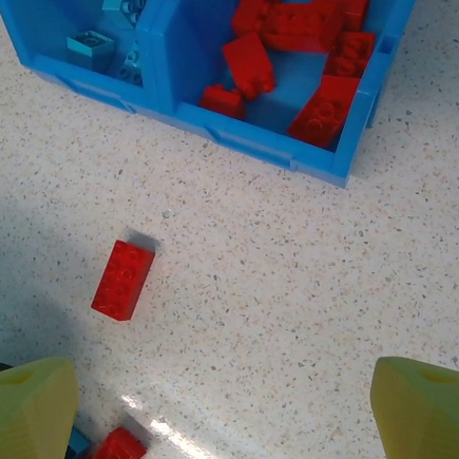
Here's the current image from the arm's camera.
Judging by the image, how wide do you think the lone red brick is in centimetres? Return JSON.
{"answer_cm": 3.5}
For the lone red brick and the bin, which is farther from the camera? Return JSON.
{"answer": "lone red brick"}
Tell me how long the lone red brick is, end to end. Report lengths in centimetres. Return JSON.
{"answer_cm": 6.4}
